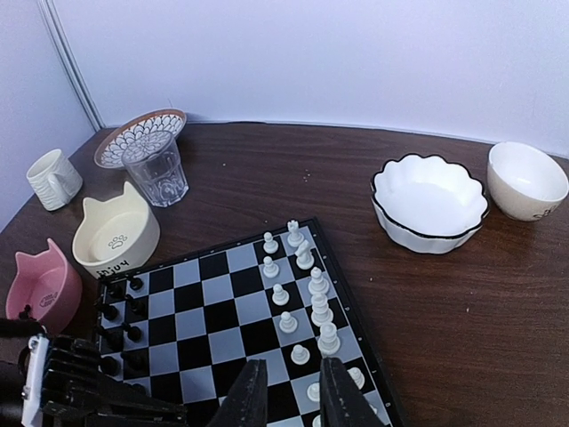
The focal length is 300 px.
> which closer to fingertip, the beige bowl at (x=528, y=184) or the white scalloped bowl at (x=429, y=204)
the white scalloped bowl
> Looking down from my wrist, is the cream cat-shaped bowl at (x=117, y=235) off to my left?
yes
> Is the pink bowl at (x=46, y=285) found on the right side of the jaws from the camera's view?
no
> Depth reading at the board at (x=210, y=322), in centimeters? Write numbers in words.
twenty-seven centimetres
